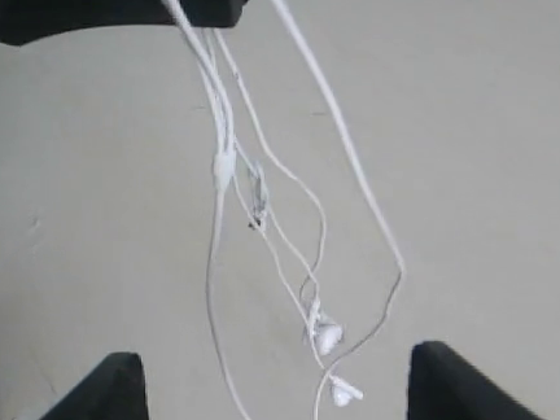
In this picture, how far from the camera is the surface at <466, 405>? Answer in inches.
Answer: around 4.0 inches
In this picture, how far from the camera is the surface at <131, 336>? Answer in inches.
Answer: around 18.7 inches
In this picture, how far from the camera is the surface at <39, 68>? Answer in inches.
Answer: around 30.4 inches
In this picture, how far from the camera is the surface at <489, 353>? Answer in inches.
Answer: around 15.9 inches
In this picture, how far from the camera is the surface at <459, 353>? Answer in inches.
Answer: around 4.3 inches
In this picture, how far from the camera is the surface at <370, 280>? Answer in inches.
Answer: around 18.1 inches
